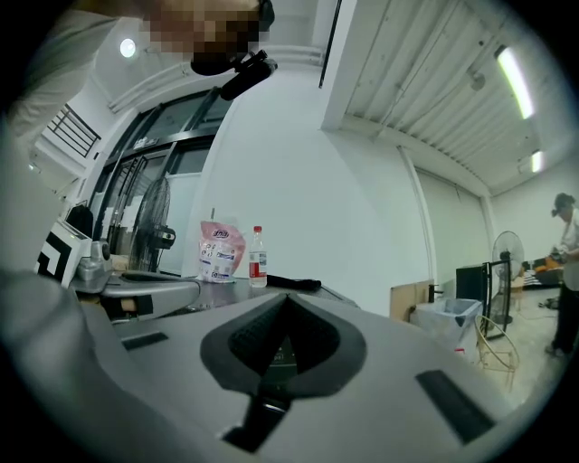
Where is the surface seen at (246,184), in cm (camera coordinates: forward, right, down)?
(108.9, -38.0, -37.3)

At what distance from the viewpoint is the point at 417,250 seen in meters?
1.08

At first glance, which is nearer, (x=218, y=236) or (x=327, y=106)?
(x=218, y=236)

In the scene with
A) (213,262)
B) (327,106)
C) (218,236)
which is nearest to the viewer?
(213,262)

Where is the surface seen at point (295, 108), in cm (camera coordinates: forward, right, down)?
(142.3, 5.0, -155.6)

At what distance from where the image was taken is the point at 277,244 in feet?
3.24

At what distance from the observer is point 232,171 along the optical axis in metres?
1.11

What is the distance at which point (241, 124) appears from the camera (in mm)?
1282

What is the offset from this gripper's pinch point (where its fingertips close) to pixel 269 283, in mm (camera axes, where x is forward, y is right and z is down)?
(402, -81, 161)

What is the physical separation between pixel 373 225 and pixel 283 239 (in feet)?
2.60

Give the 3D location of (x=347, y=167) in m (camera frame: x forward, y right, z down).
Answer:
(1.233, 0.561, -0.612)

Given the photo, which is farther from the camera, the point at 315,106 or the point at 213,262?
the point at 315,106

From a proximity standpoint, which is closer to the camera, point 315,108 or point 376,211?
point 376,211

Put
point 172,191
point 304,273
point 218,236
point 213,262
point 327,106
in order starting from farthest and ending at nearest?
point 172,191 → point 327,106 → point 304,273 → point 218,236 → point 213,262

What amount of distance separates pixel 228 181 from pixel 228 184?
0.04 m

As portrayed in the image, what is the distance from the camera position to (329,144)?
4.254 feet

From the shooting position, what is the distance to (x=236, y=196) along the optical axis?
105.8cm

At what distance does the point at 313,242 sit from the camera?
101.2 centimetres

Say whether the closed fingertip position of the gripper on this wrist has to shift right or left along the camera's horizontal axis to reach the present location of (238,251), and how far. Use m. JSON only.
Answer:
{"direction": "left", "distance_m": 0.209}

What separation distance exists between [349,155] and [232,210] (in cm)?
128.8

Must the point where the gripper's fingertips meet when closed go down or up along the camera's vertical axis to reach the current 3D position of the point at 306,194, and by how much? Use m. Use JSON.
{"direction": "up", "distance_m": 0.337}

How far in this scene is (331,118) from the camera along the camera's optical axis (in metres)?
1.19

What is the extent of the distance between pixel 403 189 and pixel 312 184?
111.2cm

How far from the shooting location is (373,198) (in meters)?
1.17

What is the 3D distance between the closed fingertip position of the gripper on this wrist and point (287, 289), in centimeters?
36.1

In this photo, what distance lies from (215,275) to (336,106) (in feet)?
5.51
